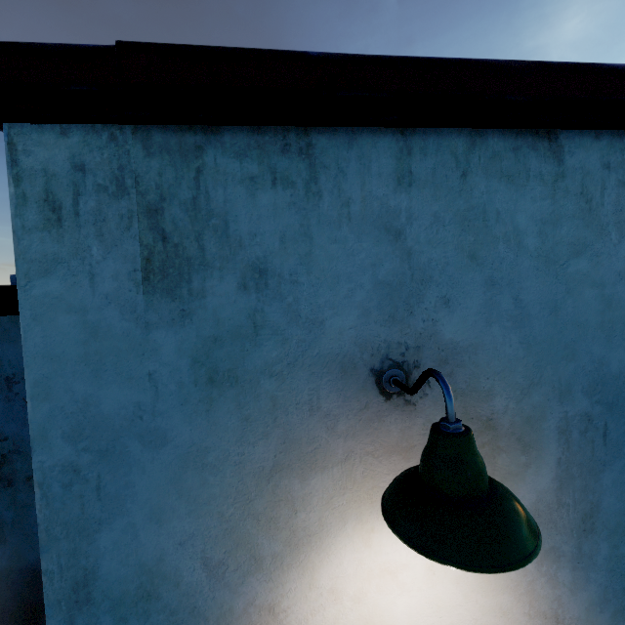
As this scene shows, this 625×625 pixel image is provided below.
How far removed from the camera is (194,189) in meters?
1.38

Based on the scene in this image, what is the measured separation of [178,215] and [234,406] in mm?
893

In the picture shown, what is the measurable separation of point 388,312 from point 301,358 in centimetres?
47

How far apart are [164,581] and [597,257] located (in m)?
2.62

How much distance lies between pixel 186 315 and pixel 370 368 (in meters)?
0.89

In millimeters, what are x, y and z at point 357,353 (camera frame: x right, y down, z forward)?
(216, 193, 1486)

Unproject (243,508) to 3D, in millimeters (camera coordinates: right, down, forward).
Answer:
(-320, 910, 1453)

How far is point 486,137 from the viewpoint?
152cm

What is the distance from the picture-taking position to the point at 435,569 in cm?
157

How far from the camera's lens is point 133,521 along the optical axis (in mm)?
1402

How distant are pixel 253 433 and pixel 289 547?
582 mm

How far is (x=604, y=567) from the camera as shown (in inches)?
66.0

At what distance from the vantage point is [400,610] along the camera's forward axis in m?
1.56

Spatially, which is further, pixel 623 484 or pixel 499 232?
pixel 623 484

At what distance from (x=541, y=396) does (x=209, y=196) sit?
1.90 meters

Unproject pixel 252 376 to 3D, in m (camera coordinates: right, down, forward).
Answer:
(-0.28, 0.29, 1.44)

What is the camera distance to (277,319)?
1439 millimetres

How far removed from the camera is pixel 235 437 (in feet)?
4.72

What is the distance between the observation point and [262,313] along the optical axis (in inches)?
56.3

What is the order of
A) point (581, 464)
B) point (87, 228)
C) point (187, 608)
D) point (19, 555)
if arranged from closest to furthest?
point (87, 228)
point (187, 608)
point (581, 464)
point (19, 555)

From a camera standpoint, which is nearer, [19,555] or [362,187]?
[362,187]

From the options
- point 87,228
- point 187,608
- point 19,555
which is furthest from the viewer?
point 19,555
